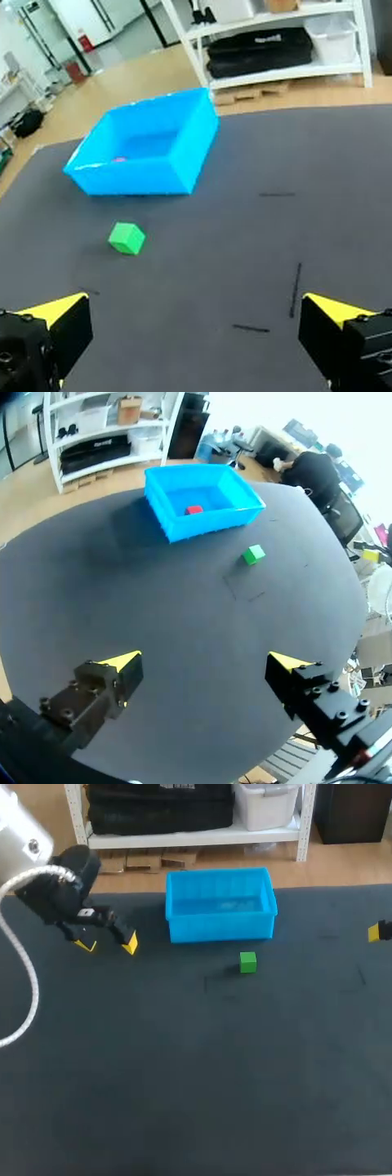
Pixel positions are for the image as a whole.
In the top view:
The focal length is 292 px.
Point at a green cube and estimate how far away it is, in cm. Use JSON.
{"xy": [125, 239], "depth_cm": 35.3}
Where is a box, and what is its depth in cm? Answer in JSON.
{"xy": [150, 166], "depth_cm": 37.1}
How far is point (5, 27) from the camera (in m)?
3.068
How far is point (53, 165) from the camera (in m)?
0.659
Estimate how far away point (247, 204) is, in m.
0.353
